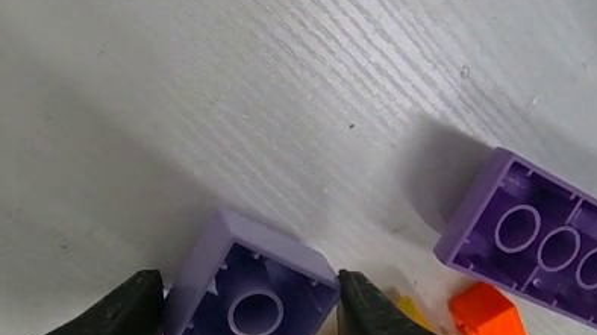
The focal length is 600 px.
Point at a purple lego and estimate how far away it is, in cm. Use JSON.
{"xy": [528, 234], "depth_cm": 15.2}
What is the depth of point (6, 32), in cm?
12.2
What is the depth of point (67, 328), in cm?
10.4
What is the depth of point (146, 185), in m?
0.142
